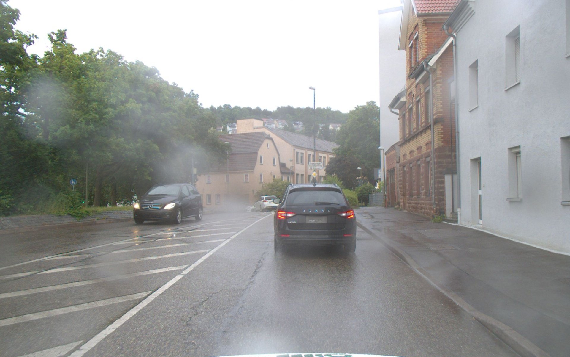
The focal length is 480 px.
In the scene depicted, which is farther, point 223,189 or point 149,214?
point 223,189

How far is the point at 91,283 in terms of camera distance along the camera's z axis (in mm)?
7158

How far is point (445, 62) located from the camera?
18.7 meters

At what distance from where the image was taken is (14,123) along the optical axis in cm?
1569

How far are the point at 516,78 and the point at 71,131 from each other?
14480 millimetres

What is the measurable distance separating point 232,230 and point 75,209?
22.8 ft

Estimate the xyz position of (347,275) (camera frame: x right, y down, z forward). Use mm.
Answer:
(1008, 1667, 8367)

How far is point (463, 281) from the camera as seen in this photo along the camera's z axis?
7354 millimetres

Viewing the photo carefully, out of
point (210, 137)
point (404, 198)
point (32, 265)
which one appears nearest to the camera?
point (32, 265)

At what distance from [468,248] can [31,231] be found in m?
12.6

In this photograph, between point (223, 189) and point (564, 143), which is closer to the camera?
point (564, 143)

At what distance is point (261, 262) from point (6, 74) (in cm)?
1409

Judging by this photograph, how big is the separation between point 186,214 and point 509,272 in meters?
14.2

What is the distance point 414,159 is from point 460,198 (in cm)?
649

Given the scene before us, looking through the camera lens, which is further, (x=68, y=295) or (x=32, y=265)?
(x=32, y=265)

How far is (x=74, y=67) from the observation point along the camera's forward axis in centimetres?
1970

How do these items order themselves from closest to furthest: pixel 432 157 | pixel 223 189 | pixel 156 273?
pixel 156 273 → pixel 432 157 → pixel 223 189

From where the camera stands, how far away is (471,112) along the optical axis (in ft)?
47.5

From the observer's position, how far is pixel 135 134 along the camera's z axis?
92.9ft

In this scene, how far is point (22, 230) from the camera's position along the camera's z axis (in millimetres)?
14434

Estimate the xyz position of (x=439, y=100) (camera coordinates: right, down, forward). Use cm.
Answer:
(585, -280, 1876)

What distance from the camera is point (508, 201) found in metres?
11.7

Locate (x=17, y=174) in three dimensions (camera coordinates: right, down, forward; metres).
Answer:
(-8.93, -0.05, 15.75)
